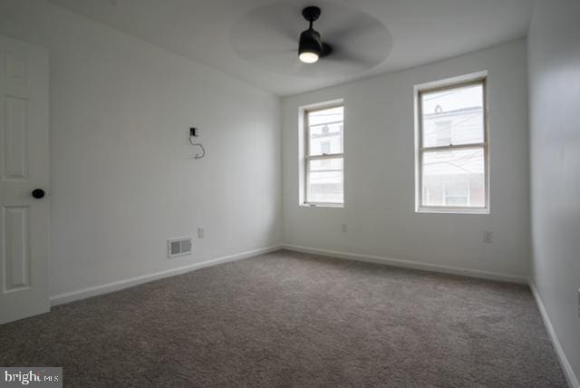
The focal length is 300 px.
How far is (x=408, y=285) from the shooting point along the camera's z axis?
10.0 ft

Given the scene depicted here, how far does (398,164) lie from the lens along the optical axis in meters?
3.83

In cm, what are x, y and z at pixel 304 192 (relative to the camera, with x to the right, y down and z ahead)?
(23, -2, 488)

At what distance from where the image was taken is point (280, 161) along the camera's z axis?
4.95m

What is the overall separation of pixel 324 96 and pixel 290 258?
244 centimetres

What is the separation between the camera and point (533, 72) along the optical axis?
2613mm

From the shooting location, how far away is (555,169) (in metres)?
1.80

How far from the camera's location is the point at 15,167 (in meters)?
2.21

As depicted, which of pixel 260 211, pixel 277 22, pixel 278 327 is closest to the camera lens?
pixel 278 327

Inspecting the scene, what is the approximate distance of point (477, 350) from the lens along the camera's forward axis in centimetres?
180

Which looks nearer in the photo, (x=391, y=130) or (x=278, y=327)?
(x=278, y=327)

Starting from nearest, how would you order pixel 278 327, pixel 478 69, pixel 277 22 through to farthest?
pixel 278 327, pixel 277 22, pixel 478 69

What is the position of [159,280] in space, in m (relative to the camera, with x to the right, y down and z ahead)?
(-1.40, 0.92, 3.21)

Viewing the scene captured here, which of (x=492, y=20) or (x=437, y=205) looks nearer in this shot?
(x=492, y=20)

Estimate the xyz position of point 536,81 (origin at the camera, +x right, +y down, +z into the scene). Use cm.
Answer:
(202, -93, 247)

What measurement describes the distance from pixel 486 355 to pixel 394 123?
2.80 metres

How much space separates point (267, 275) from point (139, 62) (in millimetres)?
2639

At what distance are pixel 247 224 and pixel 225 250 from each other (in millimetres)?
533

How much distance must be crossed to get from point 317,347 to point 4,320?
2216 mm

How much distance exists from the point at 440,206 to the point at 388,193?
0.63 meters

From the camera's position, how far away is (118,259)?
2.91 m

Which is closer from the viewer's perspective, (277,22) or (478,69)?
(277,22)

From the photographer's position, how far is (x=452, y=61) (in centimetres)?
345
